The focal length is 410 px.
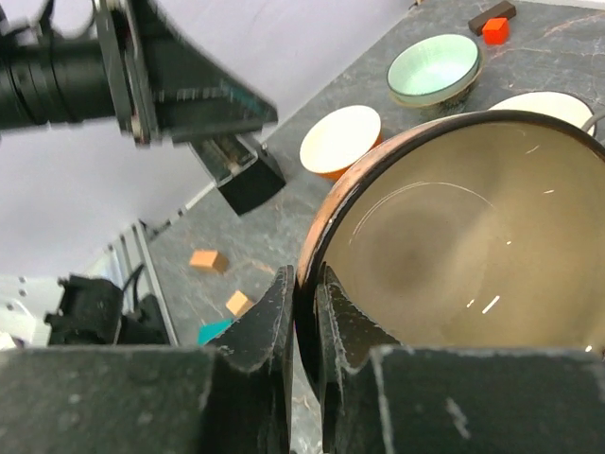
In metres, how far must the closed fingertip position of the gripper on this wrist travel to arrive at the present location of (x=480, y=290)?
0.10

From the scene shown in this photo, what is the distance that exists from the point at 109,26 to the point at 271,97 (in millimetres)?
575

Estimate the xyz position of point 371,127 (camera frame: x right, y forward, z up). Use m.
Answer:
(0.089, 0.518, 0.127)

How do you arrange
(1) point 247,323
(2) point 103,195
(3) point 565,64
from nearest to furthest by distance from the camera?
1. (1) point 247,323
2. (3) point 565,64
3. (2) point 103,195

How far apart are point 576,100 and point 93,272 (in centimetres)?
78.5

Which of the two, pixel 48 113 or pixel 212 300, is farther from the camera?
pixel 212 300

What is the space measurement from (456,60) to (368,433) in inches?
21.07

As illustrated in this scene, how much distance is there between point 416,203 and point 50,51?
0.23 meters

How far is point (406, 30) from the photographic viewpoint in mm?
713

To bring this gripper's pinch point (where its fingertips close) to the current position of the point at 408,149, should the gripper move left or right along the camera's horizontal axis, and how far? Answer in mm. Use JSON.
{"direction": "right", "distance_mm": 32}

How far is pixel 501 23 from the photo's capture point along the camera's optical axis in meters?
0.56

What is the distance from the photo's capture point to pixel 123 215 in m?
0.77

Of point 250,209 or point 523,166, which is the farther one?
point 250,209

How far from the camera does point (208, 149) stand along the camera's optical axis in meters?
0.58

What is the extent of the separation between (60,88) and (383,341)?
0.862 feet

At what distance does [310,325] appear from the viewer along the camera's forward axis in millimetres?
96

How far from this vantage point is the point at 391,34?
72.8 centimetres

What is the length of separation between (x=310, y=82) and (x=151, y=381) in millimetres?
825

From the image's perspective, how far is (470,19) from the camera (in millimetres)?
638

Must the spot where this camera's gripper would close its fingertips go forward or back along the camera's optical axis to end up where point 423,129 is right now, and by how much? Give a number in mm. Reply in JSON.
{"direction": "back", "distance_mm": 22}

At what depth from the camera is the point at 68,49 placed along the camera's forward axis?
24.9cm

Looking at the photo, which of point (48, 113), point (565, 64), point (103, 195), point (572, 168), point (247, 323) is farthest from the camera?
point (103, 195)

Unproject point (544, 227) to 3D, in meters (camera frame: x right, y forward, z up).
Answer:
(0.105, 0.173, 0.000)

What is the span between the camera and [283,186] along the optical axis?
2.076ft

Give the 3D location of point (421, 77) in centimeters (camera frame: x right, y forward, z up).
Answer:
(14.7, 50.1, 18.5)

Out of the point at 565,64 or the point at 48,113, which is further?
the point at 565,64

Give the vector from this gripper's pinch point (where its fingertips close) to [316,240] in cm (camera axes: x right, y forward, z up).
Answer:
(0.3, -2.4, 1.3)
